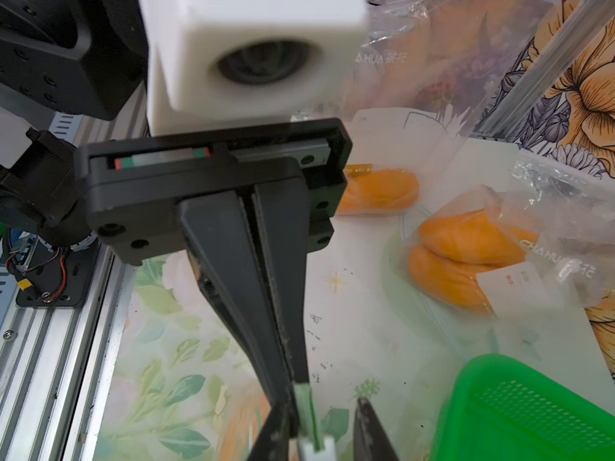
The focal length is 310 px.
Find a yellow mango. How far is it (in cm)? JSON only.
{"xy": [382, 191], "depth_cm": 46.9}
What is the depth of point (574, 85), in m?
0.543
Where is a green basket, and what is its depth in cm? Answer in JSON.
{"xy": [526, 440], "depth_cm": 40.1}
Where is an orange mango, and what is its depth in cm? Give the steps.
Position in the image: (442, 276)
Endpoints: (443, 301), (455, 261)
Apparent span = sqrt((455 - 443)^2 + (301 - 261)^2) = 42 px
True span: about 5.7 cm
Distance from the camera = focal length * true span / apparent span = 310 * 5.7 / 42 = 42.1 cm
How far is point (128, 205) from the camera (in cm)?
9.9
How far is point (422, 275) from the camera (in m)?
0.446
